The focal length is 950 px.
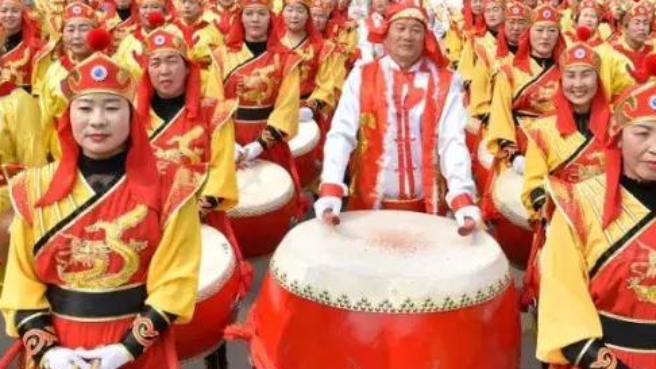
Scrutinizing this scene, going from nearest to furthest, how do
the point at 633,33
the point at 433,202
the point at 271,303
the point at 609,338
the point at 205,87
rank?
1. the point at 609,338
2. the point at 271,303
3. the point at 433,202
4. the point at 205,87
5. the point at 633,33

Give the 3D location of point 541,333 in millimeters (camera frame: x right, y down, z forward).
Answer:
(668, 462, 2953)

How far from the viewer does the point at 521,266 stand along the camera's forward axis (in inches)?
209

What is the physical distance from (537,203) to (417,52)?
95 cm

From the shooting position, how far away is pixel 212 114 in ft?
15.8

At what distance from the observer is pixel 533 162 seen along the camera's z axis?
4.62m

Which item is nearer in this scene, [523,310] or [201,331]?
[201,331]

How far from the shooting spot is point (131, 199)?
3.13 metres

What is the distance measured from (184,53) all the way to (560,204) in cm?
242

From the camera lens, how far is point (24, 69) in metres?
7.24

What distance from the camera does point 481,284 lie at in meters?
3.30

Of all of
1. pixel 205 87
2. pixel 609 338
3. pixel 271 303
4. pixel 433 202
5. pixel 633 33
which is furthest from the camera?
pixel 633 33

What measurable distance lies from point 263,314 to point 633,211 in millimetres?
1452

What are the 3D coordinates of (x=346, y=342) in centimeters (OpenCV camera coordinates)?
(7, 54, 330)

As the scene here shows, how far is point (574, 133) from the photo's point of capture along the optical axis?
187 inches

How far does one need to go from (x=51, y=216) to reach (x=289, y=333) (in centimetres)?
91

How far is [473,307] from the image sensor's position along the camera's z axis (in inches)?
129

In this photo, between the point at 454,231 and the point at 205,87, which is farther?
the point at 205,87

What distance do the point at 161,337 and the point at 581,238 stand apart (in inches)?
54.5

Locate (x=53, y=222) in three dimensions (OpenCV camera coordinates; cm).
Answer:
(-86, 12, 312)

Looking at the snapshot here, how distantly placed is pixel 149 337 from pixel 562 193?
1.38 metres

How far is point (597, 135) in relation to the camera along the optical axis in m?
4.66

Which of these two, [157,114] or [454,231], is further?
[157,114]
